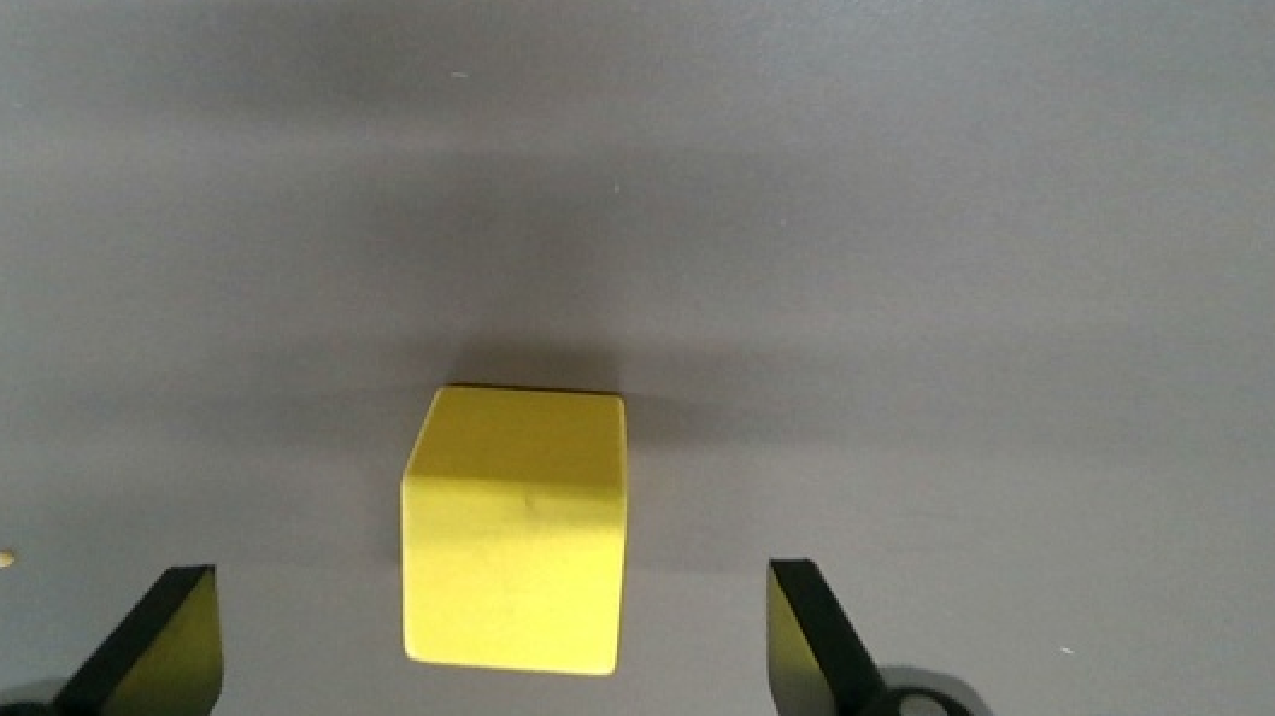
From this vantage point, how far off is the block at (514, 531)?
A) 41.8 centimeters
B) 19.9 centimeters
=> B
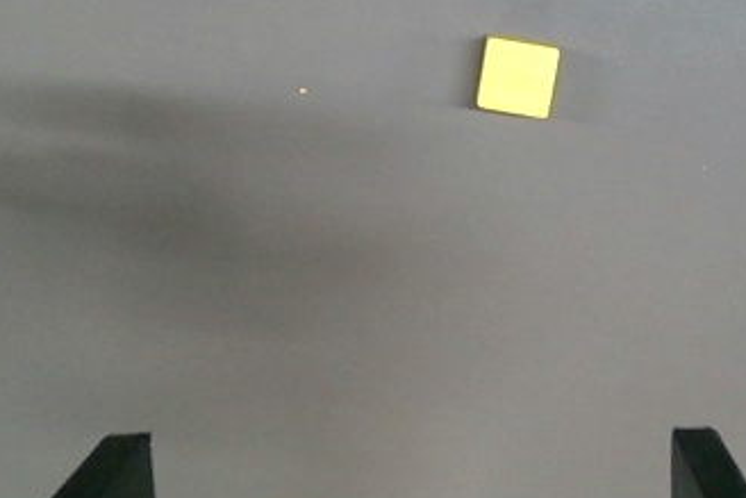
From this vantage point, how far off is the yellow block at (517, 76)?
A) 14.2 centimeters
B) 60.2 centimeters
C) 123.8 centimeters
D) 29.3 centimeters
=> B
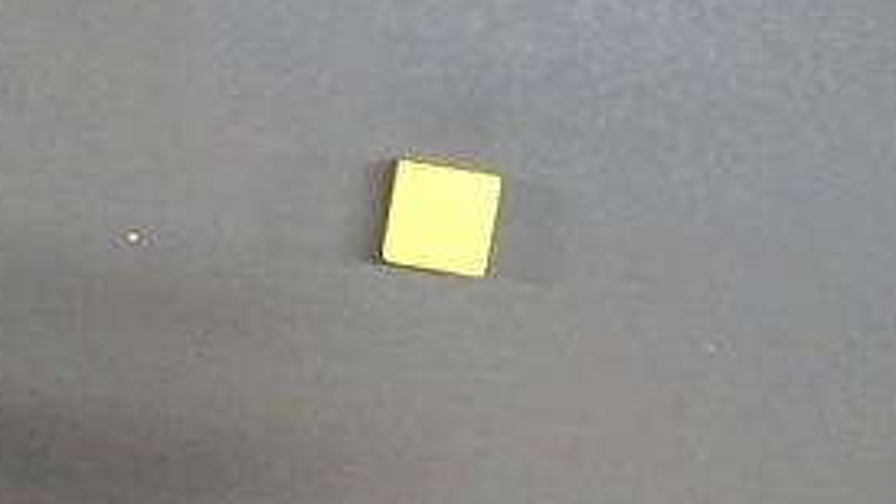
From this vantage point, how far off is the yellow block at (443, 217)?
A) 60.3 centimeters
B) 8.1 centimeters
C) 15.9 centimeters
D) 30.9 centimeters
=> A
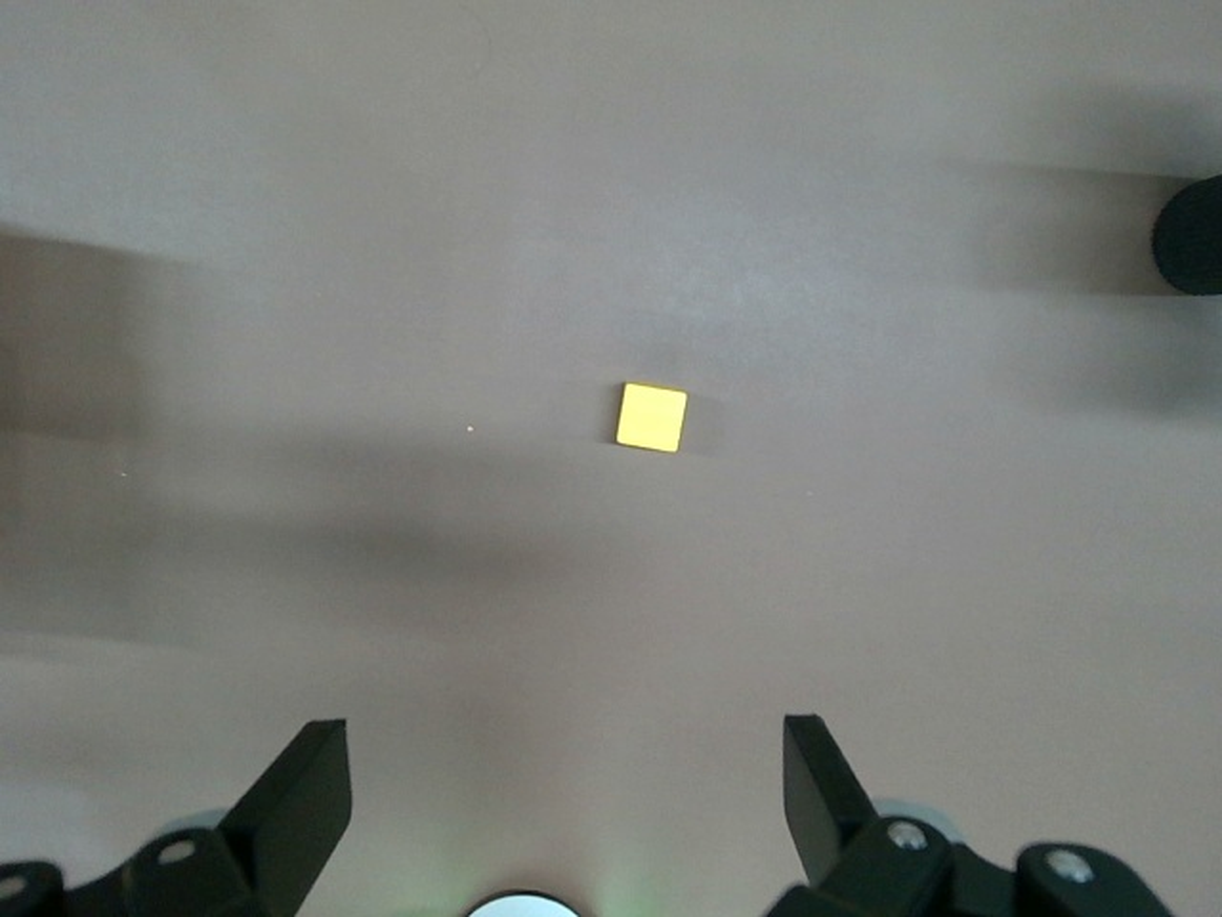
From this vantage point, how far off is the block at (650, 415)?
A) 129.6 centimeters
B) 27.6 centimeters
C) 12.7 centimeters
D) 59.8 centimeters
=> D
